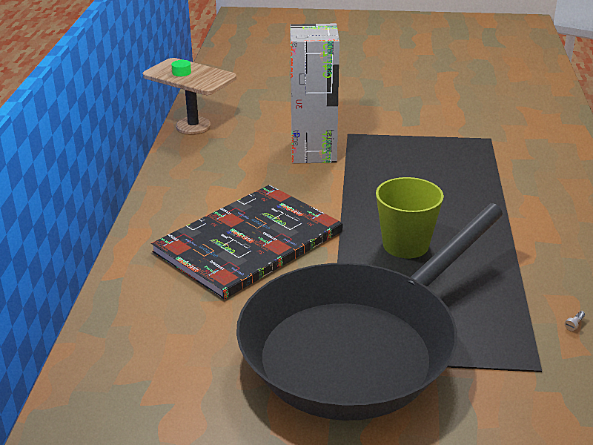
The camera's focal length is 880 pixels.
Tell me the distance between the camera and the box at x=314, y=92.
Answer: 129.6 cm.
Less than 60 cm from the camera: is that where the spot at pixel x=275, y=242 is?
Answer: No.
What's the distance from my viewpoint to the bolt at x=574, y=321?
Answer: 101.1 cm.
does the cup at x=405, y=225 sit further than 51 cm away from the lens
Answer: Yes.
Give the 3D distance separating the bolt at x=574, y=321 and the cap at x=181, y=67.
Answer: 73.2 cm.
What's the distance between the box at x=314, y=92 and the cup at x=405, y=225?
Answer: 29.7 cm.
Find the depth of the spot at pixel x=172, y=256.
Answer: 112.3 cm.
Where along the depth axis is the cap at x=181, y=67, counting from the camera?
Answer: 139.8 cm.
